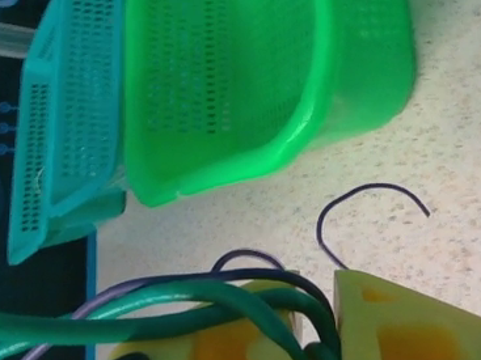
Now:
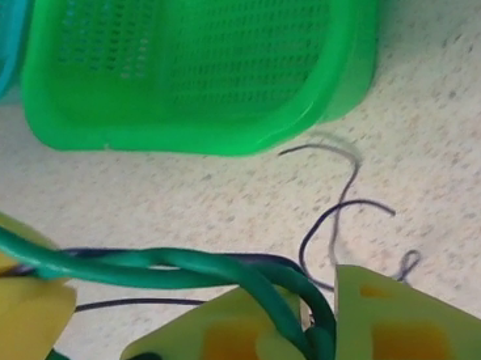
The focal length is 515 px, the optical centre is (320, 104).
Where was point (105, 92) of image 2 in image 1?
[196, 150]
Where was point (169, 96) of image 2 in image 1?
[255, 141]
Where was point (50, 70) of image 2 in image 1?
[144, 140]
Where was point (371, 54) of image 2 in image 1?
[405, 45]
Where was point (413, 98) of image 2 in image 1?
[459, 78]
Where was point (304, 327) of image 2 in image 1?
on the gripper
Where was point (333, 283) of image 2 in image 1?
on the gripper
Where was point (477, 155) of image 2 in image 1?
out of view
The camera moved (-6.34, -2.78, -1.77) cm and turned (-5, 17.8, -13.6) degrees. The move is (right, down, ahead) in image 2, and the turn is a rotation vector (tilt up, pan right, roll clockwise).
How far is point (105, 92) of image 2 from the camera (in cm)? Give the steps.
Match in image 1: (196, 150)
Lens distortion: small
Corrected for the turn = (196, 150) rotated by (5, -17.8, 13.6) degrees = (5, 53)
Shift in x = 5 − 105 = -100 px
Pixels from centre = 5 − 320 = -315 px
Depth = (focal length × move right − pixels from centre × move ahead) / shift = (515 × (-6.34) − (-315) × (-1.77)) / (-100) = (-3265.1 − 557.55) / (-100) = -3822.65 / (-100) = 38.2 cm
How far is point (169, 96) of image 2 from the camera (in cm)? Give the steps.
Match in image 1: (255, 141)
Lens distortion: small
Corrected for the turn = (255, 141) rotated by (5, -17.8, 13.6) degrees = (79, 59)
Shift in x = 79 − 169 = -90 px
Pixels from centre = 79 − 320 = -241 px
Depth = (focal length × move right − pixels from centre × move ahead) / shift = (515 × (-6.34) − (-241) × (-1.77)) / (-90) = (-3265.1 − 426.57) / (-90) = -3691.67 / (-90) = 41.0 cm
